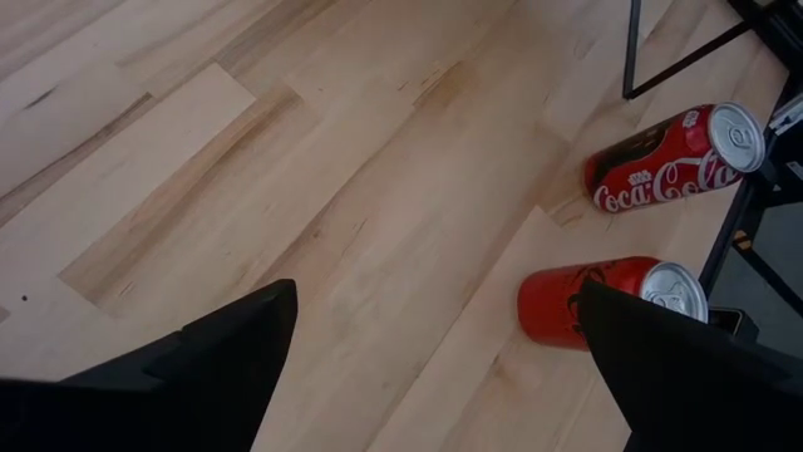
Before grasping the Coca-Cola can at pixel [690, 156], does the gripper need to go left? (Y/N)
N
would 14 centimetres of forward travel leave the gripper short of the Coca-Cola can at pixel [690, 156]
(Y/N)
Y
